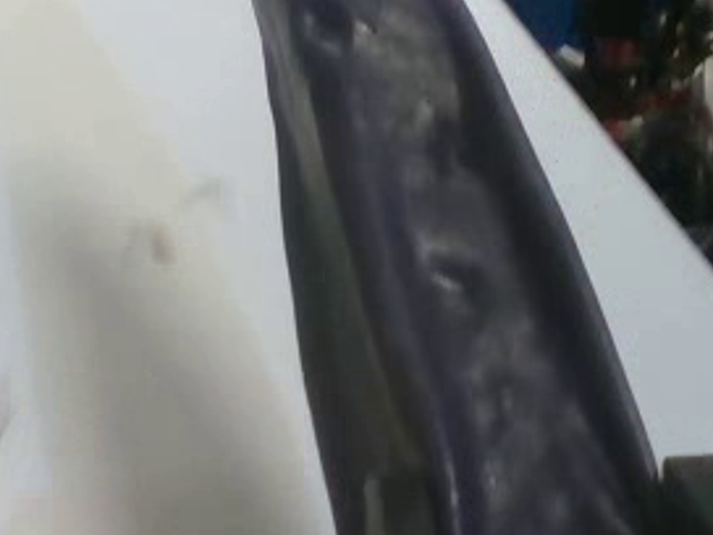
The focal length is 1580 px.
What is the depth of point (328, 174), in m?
0.197
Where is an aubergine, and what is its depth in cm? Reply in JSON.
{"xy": [486, 457], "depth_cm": 17.9}
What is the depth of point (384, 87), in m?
0.200
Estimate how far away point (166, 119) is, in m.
0.346
